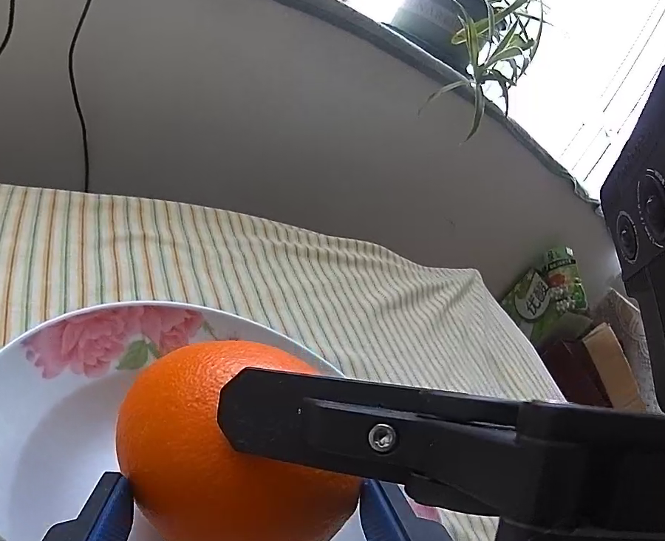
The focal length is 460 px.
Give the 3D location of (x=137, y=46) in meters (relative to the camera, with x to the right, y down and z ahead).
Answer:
(-0.157, -0.206, 0.340)

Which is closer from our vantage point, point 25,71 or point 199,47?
point 25,71

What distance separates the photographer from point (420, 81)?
0.493 m

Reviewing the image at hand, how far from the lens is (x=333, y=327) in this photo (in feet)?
0.943

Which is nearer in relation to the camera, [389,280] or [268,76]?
[389,280]

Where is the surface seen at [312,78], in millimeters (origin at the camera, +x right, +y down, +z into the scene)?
(-12, -198, 438)

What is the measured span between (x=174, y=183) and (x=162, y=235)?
0.660ft

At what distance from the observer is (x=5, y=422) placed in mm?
107

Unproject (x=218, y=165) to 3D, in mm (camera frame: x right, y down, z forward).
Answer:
(-114, -112, 457)

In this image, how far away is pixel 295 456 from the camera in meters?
0.084

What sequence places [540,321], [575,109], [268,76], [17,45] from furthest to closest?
[575,109] → [540,321] → [268,76] → [17,45]

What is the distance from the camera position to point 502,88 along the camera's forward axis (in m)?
0.397

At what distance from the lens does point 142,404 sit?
10.3cm

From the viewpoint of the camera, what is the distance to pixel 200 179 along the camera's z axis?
0.458 metres

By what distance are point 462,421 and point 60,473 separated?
0.126 metres

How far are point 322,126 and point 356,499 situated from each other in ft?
1.411

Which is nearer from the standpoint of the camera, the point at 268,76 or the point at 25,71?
the point at 25,71

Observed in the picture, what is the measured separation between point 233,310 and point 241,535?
0.165 m

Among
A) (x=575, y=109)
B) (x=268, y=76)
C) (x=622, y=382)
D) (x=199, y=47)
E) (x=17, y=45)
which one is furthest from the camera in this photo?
(x=575, y=109)

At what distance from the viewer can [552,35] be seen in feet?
4.590

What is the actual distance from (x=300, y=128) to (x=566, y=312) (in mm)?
599

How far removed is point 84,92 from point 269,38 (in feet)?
0.574

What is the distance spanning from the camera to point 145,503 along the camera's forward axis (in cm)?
9.7
